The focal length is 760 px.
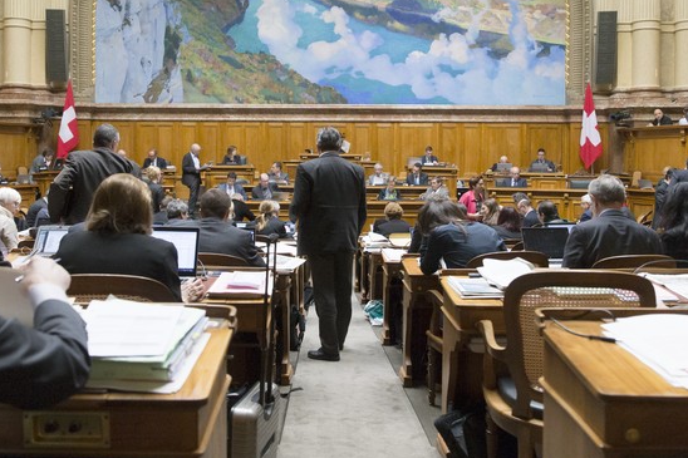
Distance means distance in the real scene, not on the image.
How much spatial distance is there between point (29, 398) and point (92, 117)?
1479 centimetres

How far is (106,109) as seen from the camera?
15.1m

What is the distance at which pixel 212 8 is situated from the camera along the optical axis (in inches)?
603

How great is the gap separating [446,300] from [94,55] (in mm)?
13262

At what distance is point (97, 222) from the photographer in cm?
303

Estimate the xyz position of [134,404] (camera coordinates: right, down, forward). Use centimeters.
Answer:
(-43, 36, 157)

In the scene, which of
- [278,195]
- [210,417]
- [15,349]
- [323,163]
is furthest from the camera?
[278,195]

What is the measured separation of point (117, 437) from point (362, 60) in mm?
14510

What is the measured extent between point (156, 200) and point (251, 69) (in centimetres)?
840

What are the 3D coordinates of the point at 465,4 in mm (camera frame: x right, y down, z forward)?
(2483, -4614, 15457)

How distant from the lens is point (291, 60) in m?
15.6

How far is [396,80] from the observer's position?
15612mm

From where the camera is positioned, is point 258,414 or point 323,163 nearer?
point 258,414

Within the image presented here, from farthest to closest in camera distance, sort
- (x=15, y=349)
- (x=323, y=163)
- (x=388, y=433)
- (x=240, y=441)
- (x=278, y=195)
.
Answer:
(x=278, y=195) → (x=323, y=163) → (x=388, y=433) → (x=240, y=441) → (x=15, y=349)

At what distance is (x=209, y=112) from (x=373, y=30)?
12.4 feet

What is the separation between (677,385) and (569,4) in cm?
1513

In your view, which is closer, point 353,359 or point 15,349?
point 15,349

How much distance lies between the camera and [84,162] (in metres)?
5.10

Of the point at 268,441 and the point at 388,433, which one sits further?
the point at 388,433

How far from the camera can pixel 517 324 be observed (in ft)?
8.76

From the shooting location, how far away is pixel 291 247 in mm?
6488

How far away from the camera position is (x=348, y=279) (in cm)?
578

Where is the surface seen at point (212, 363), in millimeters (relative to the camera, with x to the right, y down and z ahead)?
(-303, 308, 1772)
